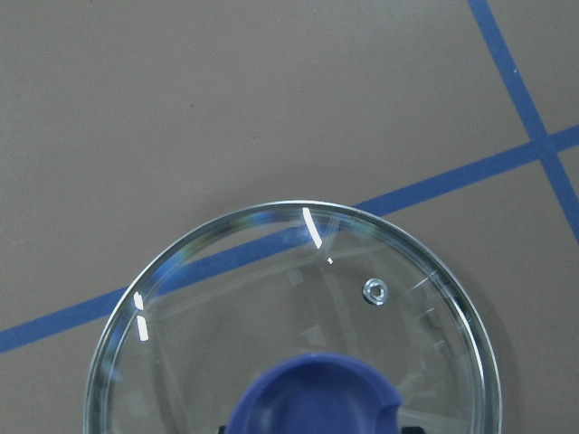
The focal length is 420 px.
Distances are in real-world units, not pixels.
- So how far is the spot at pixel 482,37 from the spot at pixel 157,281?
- 21.4 centimeters
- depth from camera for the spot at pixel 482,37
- 22.7 centimeters
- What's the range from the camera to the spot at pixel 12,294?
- 20.6 centimeters
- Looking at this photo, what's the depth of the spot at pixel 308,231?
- 20.9 centimeters
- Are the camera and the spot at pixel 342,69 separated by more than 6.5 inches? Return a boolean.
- True
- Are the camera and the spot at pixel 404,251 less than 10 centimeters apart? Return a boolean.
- False
